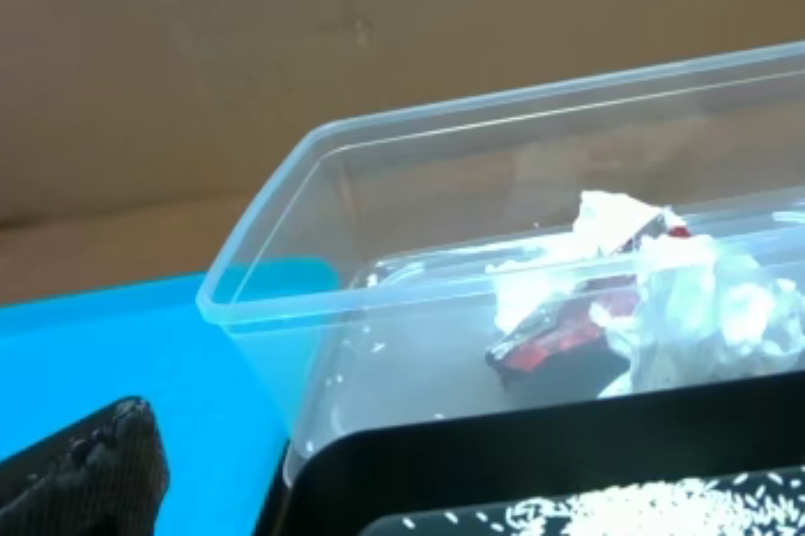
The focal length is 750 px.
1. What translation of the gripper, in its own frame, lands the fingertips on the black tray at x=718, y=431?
Right by 7.9 centimeters, down by 14.6 centimeters, forward by 15.3 centimeters.
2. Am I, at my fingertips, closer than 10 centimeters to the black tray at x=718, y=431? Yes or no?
No.
